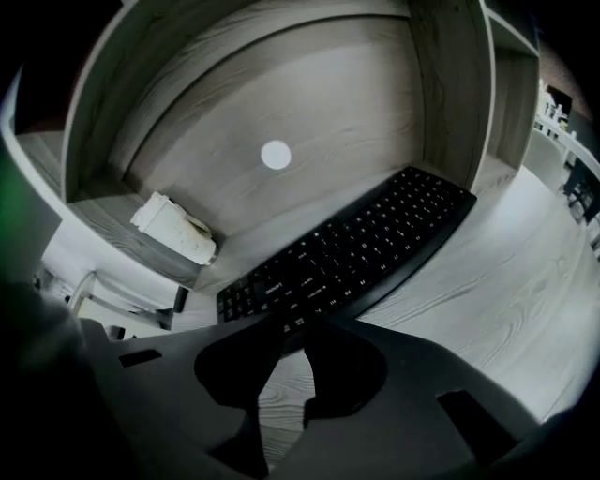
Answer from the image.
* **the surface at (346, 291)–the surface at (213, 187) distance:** 29.0cm
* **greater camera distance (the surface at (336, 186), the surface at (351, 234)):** the surface at (336, 186)
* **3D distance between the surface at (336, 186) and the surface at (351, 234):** 14.4cm
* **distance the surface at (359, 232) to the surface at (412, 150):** 24.8cm
